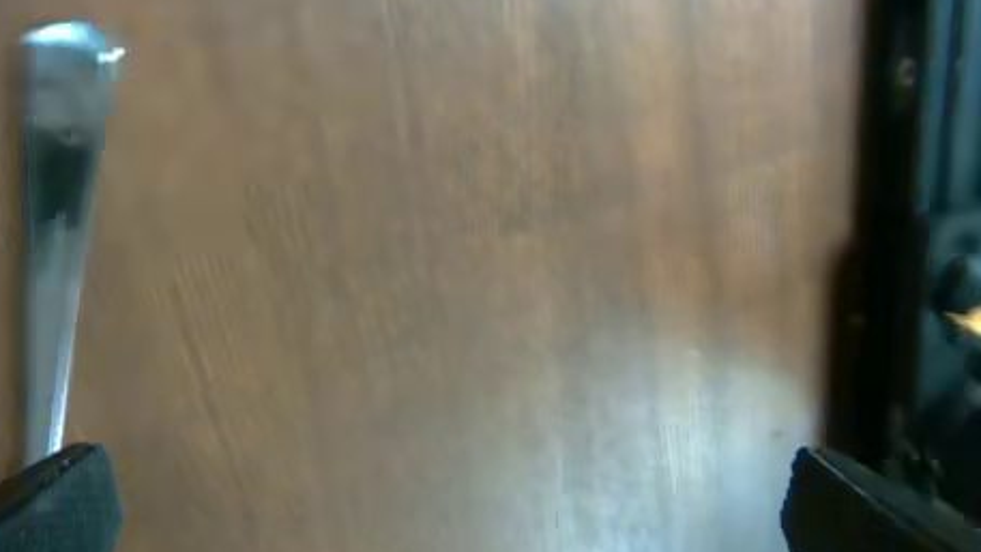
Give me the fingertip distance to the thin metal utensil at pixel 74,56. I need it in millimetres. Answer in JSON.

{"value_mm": 140}

